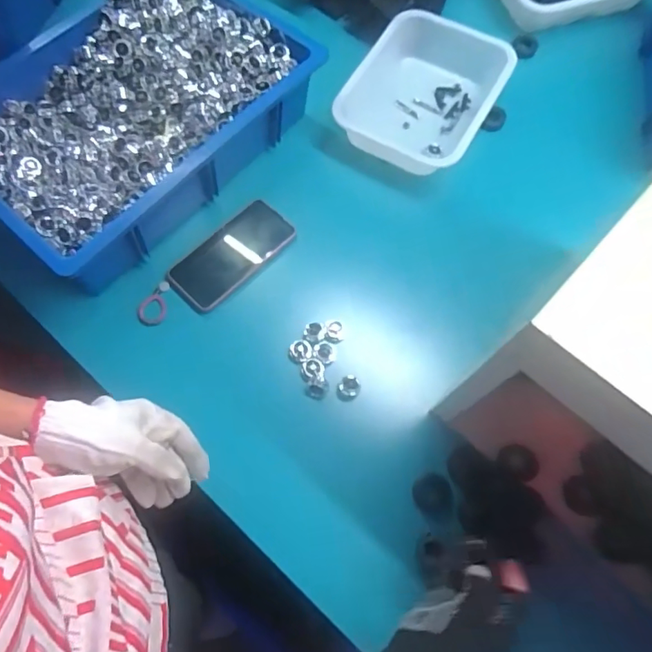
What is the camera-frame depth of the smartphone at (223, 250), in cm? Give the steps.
Opposite edges: (181, 298), (283, 217)
Real size across the view ~ 16.9 cm
Size in the image = sqrt((283 - 181)**2 + (298 - 217)**2) = 130 px
Focal length ~ 520 px
Depth = focal length * real size / size in the image = 520 * 16.9 / 130 = 67.6 cm
